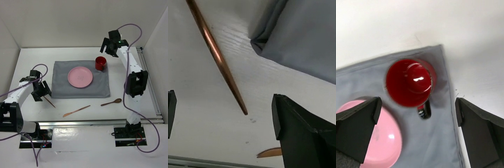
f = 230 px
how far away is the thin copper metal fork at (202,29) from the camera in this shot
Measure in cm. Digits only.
16.4
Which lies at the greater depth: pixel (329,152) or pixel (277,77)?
pixel (277,77)
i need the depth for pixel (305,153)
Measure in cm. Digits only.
9.5
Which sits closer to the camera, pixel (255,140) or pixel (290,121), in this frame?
pixel (290,121)
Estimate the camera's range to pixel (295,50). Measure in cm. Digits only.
19.4
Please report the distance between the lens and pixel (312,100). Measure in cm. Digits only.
25.3
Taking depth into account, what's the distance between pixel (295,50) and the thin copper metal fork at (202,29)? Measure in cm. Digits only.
7.9
